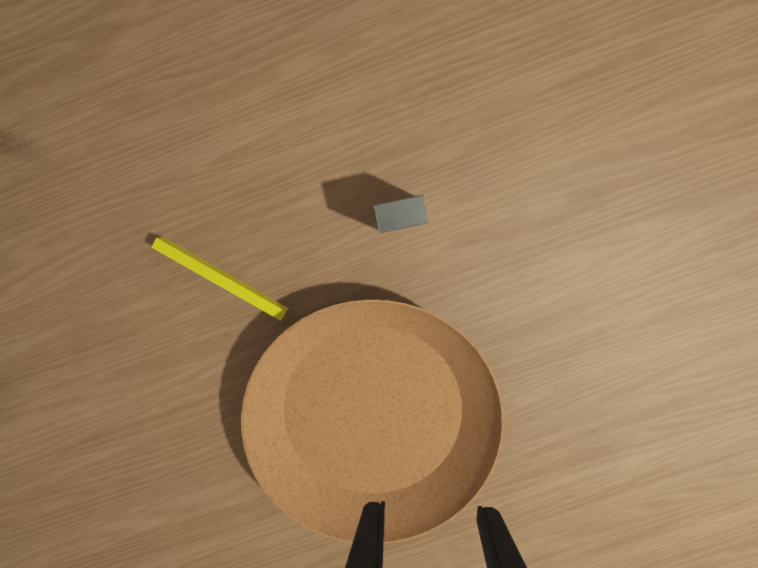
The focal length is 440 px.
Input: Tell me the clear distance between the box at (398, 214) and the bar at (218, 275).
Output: ~11.2 cm
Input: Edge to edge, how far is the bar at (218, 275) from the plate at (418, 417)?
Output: ~1.8 cm
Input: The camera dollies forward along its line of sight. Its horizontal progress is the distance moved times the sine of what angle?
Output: ~10 degrees
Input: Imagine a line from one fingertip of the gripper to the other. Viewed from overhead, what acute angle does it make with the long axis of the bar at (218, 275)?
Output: ~30 degrees
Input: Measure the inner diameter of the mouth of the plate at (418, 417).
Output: ~23.5 cm
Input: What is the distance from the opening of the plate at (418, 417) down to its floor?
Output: ~3.1 cm
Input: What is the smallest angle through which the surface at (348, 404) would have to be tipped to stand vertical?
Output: ~90 degrees
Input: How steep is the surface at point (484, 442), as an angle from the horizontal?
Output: ~46 degrees
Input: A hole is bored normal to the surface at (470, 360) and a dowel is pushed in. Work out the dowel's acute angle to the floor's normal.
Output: ~46 degrees
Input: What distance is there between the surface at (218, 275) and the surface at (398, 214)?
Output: ~17.4 cm
